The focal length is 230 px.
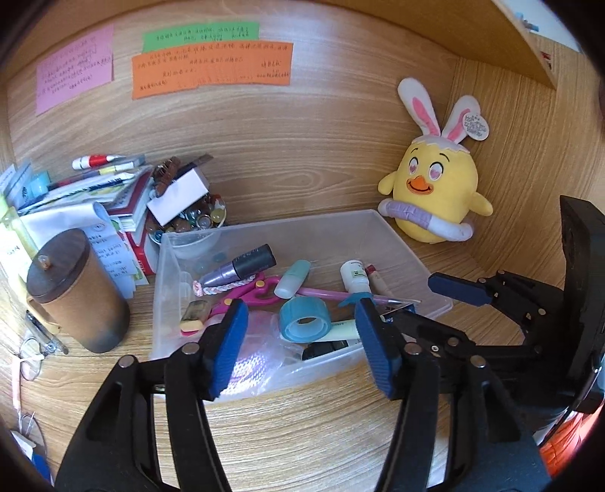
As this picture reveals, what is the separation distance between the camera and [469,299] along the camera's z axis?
148 millimetres

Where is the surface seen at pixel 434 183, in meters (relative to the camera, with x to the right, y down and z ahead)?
(0.194, -0.090, 0.294)

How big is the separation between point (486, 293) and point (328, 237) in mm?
196

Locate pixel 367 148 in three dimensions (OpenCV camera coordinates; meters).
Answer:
(0.110, -0.163, 0.361)

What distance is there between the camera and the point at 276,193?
0.361 metres

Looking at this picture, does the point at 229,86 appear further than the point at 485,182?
No

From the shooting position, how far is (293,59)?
23.1 centimetres

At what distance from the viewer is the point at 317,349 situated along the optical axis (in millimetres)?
176

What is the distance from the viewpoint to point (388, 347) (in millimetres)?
76

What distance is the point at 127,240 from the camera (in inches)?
7.97

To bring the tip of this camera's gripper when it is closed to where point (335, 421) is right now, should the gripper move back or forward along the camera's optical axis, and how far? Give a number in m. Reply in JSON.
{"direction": "forward", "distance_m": 0.033}

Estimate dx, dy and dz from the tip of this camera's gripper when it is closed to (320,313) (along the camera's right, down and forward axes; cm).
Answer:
(1.4, 1.7, 3.9)

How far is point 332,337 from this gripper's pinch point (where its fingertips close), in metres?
0.062

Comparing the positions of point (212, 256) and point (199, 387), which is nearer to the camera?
point (199, 387)

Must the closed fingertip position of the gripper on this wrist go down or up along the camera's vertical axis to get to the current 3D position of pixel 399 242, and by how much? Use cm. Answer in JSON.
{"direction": "up", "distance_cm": 3.7}

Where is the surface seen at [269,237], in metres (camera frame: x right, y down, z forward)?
(-0.037, -0.008, 0.259)

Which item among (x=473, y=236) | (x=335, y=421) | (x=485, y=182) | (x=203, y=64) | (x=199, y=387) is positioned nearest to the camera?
(x=199, y=387)

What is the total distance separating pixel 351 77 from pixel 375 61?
5.1 cm

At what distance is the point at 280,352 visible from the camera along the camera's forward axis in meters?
0.127

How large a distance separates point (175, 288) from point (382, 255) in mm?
247

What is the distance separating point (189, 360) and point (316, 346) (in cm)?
12.9

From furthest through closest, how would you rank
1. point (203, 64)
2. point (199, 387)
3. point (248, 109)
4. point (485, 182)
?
point (485, 182), point (248, 109), point (203, 64), point (199, 387)

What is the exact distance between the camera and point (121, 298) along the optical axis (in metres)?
0.195

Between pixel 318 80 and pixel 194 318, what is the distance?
324mm

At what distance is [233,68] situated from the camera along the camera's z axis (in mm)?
217

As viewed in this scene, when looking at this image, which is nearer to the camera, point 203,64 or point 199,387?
point 199,387

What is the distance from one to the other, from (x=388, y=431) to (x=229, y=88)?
417mm
